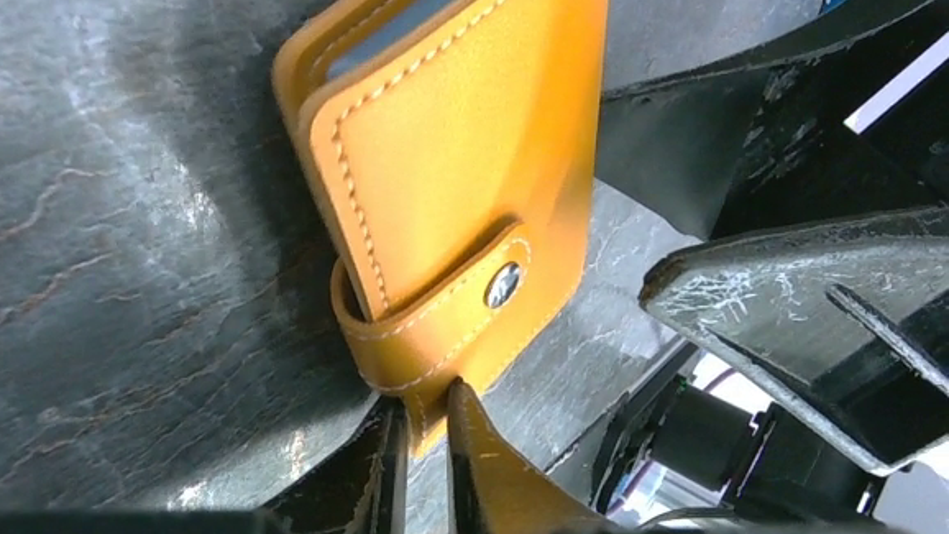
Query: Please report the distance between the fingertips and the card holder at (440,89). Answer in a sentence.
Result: The Euclidean distance from the gripper fingertips to the card holder at (440,89) is 0.081 m.
